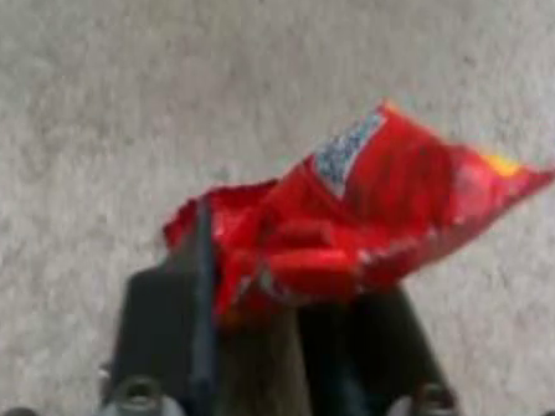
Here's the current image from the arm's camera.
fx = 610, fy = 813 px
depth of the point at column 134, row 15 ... 17.7 centimetres.
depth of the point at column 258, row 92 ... 17.5 centimetres.
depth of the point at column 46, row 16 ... 16.7 centimetres.
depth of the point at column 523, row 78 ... 21.0 centimetres.
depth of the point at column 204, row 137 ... 16.1 centimetres.
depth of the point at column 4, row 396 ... 11.4 centimetres.
